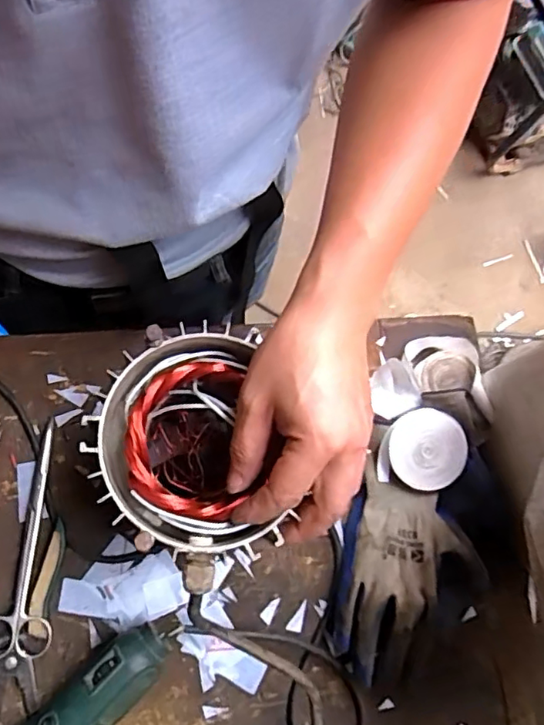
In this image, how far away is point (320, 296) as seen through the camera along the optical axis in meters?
0.321

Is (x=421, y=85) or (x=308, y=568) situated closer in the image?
(x=421, y=85)

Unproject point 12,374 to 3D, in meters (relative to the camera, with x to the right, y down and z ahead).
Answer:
(-0.240, 0.011, 0.496)

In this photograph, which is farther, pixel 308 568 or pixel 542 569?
pixel 308 568

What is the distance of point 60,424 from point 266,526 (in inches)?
9.89

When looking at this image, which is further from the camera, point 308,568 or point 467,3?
point 308,568

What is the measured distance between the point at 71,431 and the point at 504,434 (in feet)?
1.246

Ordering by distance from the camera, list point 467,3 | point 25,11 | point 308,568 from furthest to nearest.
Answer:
point 308,568, point 467,3, point 25,11

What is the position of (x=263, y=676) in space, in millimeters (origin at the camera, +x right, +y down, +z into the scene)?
(-9, 255, 472)

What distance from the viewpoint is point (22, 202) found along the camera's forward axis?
33.7cm

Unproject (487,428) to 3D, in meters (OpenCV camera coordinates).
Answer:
(0.187, 0.057, 0.525)

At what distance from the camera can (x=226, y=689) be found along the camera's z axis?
46.9 cm

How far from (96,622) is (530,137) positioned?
1514 millimetres

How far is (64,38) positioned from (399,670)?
492 mm

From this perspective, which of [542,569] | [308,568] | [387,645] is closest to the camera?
[542,569]

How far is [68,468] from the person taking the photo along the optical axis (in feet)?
1.603

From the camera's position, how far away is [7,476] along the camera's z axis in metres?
0.480

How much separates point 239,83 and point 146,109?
0.054 metres

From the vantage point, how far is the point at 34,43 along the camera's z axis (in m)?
0.229

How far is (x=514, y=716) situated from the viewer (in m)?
0.487

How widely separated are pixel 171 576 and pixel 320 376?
0.270m

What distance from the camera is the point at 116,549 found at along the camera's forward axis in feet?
1.584

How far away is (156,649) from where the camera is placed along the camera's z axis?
17.09 inches
